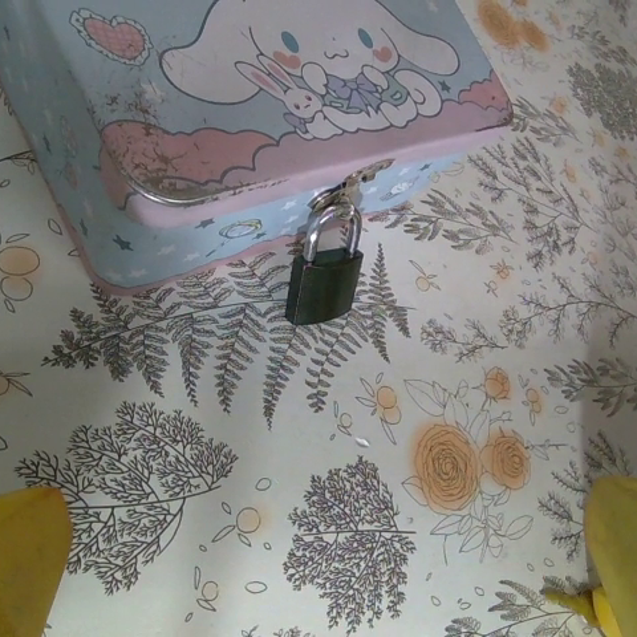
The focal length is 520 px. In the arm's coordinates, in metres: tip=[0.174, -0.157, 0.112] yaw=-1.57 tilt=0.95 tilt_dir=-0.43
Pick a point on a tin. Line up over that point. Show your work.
Tin: pixel (219, 120)
Spot straight below the gripper: (177, 517)
Gap right in the image ≈ -0.017 m (measured in the arm's xy plane; from this camera angle, the point appears right of the landing spot)
Gap up in the image ≈ 0.102 m
Image right, in the arm's axes = (cos(yaw), sin(yaw)) = (cos(-1.57), sin(-1.57)) = (0.001, -1.000)
Image up, in the arm's axes = (-sin(yaw), cos(yaw)) = (1.000, 0.001)
Move = gap right · image right + gap up · image up = -0.017 · (0.001, -1.000) + 0.102 · (1.000, 0.001) = (0.102, 0.017) m
Target = tip + move = (0.174, -0.157) + (0.102, 0.017) = (0.276, -0.140) m
Length of the move = √(0.102² + 0.017²) = 0.103 m
Lined up before the move (within 0.02 m)? 0.103 ≥ 0.02, so no
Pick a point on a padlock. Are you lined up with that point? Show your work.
Padlock: pixel (325, 282)
Spot straight below the gripper: (177, 517)
Gap right in the image ≈ 0.045 m
Gap up in the image ≈ 0.088 m
Image right, in the arm's axes = (cos(yaw), sin(yaw)) = (cos(-1.57), sin(-1.57)) = (0.001, -1.000)
Image up, in the arm's axes = (-sin(yaw), cos(yaw)) = (1.000, 0.001)
Move = gap right · image right + gap up · image up = 0.045 · (0.001, -1.000) + 0.088 · (1.000, 0.001) = (0.088, -0.045) m
Target = tip + move = (0.174, -0.157) + (0.088, -0.045) = (0.262, -0.202) m
Length of the move = √(0.088² + (-0.045)²) = 0.099 m
Lined up (within 0.02 m)? 0.099 ≥ 0.02, so no
